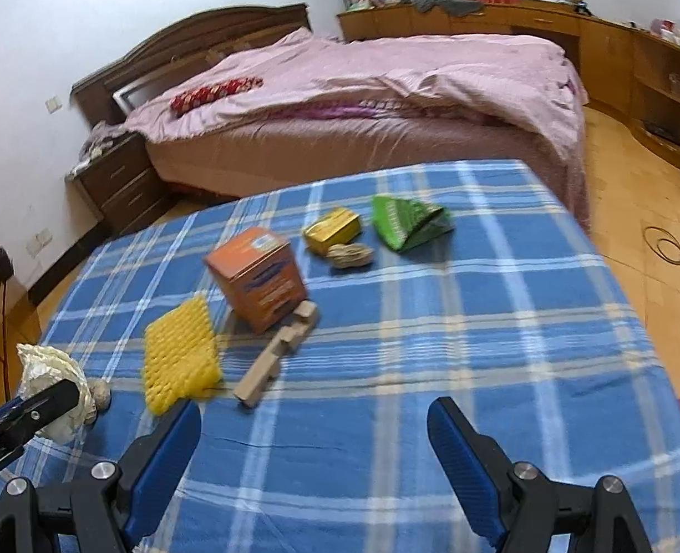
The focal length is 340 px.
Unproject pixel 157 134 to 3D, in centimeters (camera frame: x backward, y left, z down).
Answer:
(-143.7, 89.3, -74.4)

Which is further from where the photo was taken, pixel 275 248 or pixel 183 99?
pixel 183 99

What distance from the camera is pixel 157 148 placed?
4.774ft

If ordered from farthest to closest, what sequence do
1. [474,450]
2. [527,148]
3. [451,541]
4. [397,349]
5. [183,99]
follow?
[183,99] > [527,148] > [397,349] > [451,541] > [474,450]

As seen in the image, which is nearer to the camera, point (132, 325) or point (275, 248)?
point (275, 248)

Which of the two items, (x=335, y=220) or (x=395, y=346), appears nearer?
(x=395, y=346)

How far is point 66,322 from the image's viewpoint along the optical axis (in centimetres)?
29.3

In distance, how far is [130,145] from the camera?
1450mm

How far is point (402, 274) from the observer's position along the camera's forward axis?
23.3 cm

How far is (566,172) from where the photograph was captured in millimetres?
569

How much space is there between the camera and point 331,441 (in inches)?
6.19

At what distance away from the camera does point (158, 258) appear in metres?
0.329

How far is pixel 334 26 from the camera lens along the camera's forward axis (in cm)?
278.5

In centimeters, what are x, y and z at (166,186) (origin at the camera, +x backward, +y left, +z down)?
(-171.2, 96.7, -53.4)

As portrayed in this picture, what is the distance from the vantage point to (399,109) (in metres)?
0.765

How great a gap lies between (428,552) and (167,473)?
11.3 cm

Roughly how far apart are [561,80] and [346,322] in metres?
1.207

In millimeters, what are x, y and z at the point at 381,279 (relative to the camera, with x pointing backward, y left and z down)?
(-234, -28, 2)

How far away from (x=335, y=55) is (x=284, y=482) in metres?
2.019

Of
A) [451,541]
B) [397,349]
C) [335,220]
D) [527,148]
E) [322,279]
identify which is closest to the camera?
[451,541]

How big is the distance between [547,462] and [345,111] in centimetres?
90.7

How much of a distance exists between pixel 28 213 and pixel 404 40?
98.23 inches

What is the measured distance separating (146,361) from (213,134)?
119.1cm
